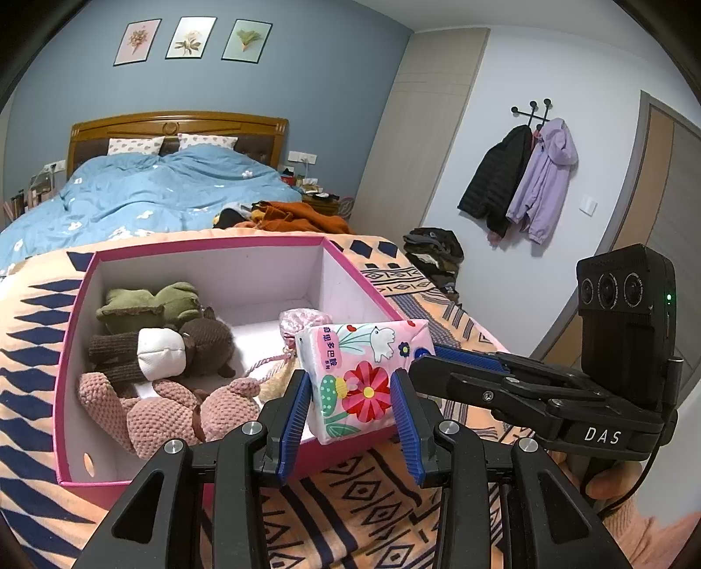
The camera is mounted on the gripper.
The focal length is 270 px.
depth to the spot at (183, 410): 6.7 inches.
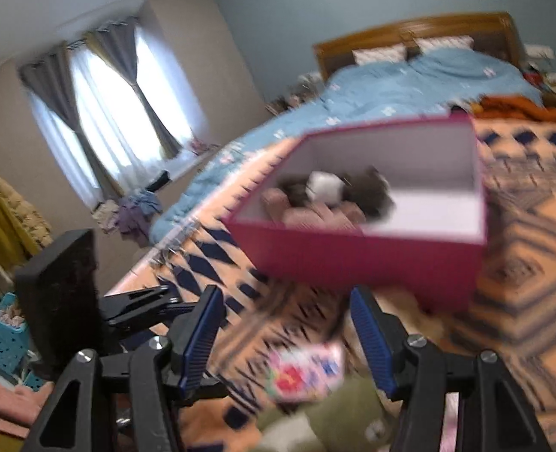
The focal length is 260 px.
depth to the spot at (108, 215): 75.4 inches.
